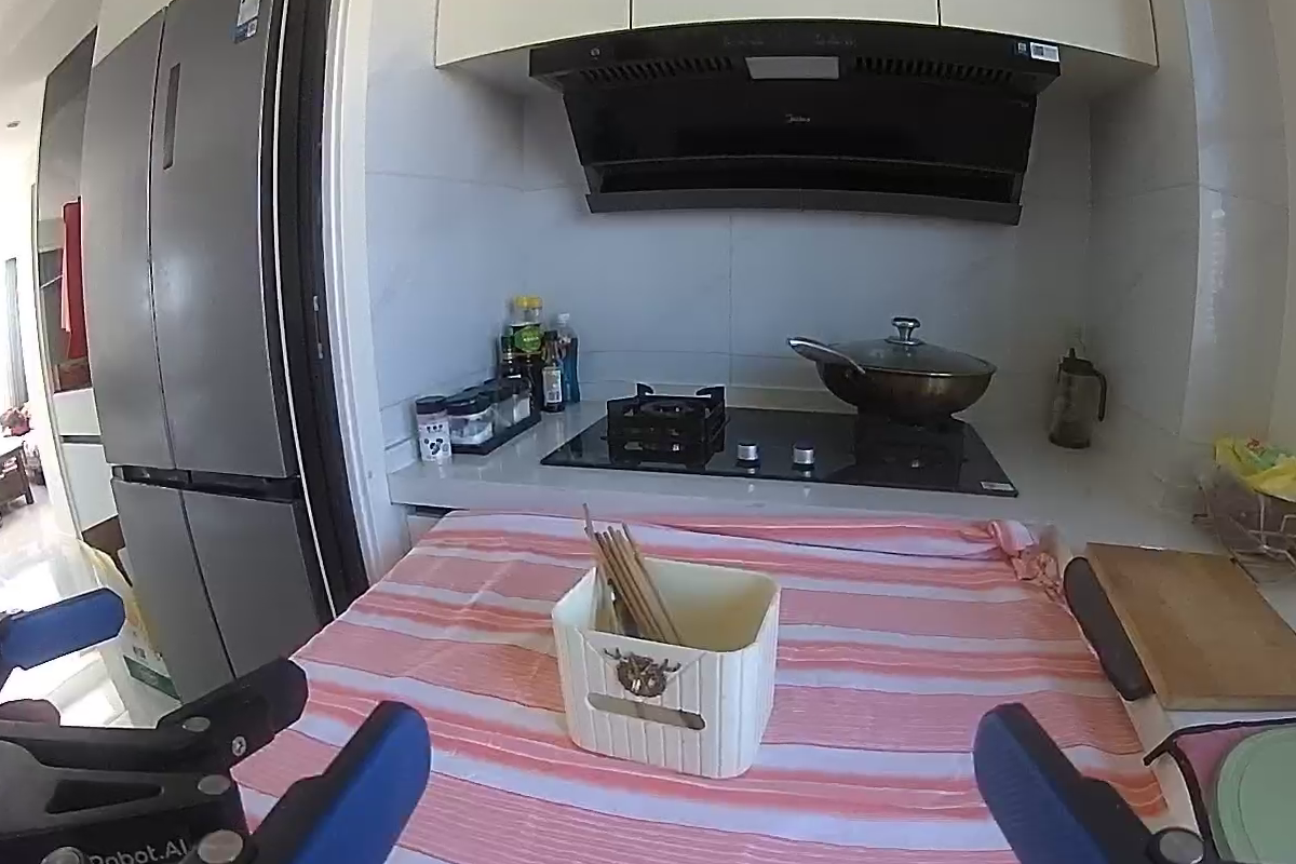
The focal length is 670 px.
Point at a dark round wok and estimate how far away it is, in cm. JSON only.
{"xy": [900, 378], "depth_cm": 96.6}
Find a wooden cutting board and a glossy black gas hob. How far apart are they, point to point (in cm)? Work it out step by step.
Wooden cutting board: pixel (1205, 636), depth ~ 49.5 cm
Glossy black gas hob: pixel (647, 431), depth ~ 115.4 cm
Gap across the image ~ 63.5 cm
Depth gap = 115.4 - 49.5 = 65.9 cm
Total distance = sqrt(gap across the image**2 + depth gap**2) = sqrt(63.5**2 + 65.9**2) = 91.5 cm
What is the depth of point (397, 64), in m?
0.85
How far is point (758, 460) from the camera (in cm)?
105.4
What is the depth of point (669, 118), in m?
1.09
